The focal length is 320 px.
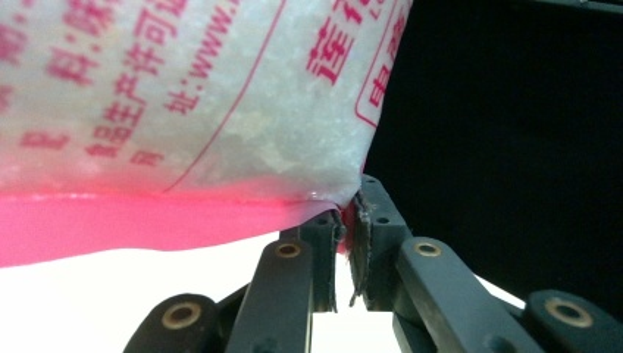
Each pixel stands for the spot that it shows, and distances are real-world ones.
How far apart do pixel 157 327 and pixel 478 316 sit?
5.3 centimetres

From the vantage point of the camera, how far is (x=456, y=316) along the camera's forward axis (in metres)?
0.053

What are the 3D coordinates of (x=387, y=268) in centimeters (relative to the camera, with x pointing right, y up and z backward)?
(2.0, -2.4, -8.3)

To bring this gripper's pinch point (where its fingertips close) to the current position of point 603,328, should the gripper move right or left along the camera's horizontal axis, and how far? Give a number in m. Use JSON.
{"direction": "right", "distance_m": 0.036}

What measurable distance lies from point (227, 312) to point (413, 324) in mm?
42

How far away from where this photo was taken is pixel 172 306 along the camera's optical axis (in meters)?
0.057

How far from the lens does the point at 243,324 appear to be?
5.2 cm

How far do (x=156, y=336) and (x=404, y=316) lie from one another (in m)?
0.054

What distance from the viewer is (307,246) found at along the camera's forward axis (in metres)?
0.075

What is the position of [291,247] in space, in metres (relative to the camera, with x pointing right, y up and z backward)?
(-0.005, -0.017, -0.075)

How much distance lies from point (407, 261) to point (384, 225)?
0.013 metres

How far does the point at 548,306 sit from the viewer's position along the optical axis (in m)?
0.055

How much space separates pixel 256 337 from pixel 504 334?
38mm

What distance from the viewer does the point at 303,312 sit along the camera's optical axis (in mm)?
55

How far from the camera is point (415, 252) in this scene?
7.2 centimetres

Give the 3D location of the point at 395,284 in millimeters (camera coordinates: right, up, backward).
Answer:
(21, -27, -81)

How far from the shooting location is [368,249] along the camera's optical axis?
82 mm

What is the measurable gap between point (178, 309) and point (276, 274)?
0.019 metres

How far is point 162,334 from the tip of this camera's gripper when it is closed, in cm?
7.3

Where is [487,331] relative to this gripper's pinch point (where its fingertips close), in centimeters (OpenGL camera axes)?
(1.8, -1.7, 6.4)

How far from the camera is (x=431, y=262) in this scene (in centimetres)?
6.8
